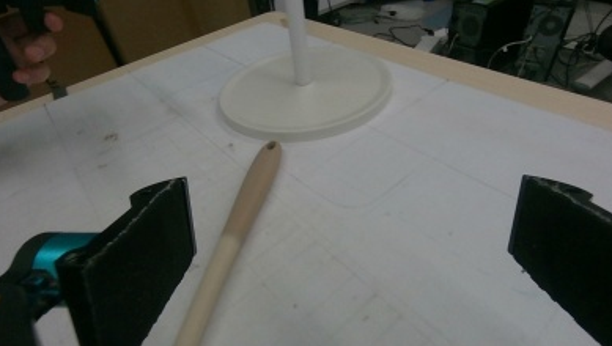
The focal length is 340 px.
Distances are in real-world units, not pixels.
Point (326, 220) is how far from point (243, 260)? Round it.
0.07 m
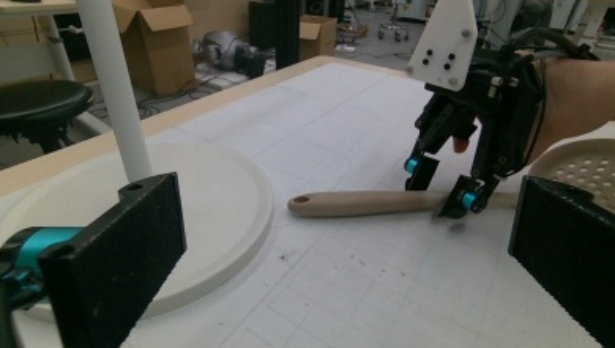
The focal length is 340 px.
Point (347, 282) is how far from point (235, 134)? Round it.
0.26 m
